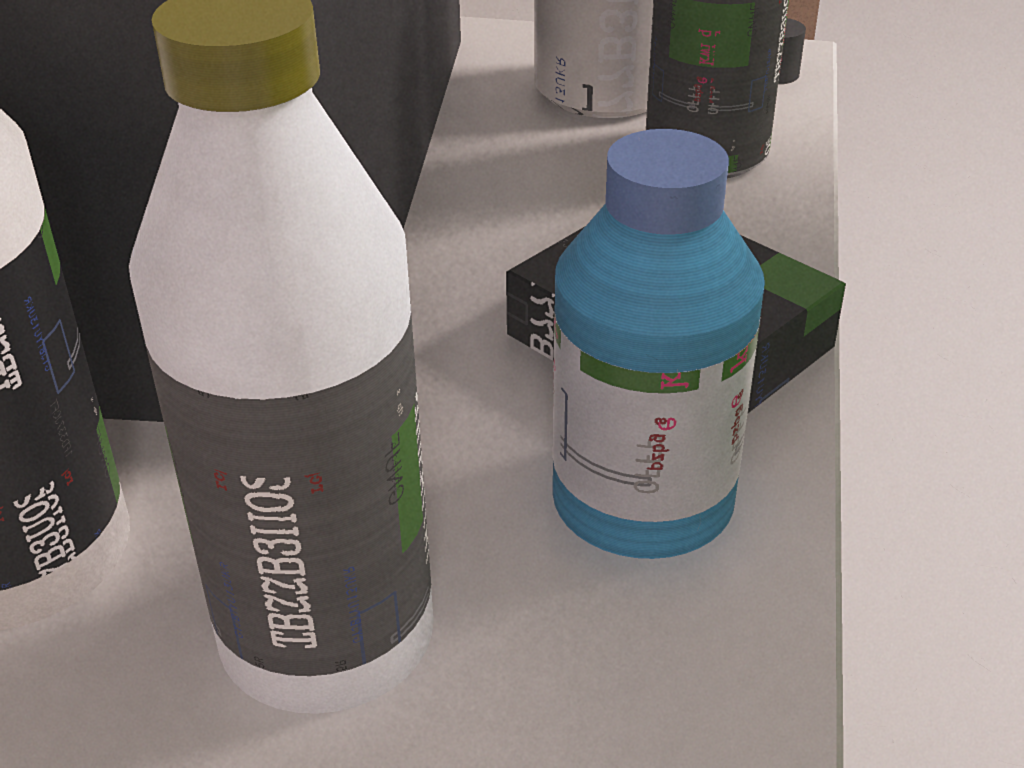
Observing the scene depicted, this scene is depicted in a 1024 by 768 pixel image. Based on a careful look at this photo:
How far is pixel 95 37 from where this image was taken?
337mm

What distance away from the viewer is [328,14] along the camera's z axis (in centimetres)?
36.9

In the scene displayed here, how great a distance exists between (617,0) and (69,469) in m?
0.316

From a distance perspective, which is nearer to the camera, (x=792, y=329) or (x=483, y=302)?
(x=792, y=329)

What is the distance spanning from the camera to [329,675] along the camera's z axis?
32.1 cm

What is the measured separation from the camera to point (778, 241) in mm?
501

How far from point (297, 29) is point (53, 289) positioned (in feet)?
0.387

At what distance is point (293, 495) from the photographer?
0.282 m

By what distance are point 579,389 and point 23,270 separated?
14.2 centimetres

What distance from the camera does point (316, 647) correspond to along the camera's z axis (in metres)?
0.314

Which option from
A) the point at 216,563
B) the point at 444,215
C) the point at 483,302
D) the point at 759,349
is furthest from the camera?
the point at 444,215

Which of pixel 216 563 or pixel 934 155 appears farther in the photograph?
pixel 934 155

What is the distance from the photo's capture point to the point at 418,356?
1.464 feet

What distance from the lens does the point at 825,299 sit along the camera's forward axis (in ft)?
1.390

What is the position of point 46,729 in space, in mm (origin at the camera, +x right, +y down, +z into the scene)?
(-118, 87, 327)

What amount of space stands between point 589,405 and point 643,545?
0.162 feet

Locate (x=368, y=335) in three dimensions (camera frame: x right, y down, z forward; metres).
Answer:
(-0.030, -0.010, 0.267)
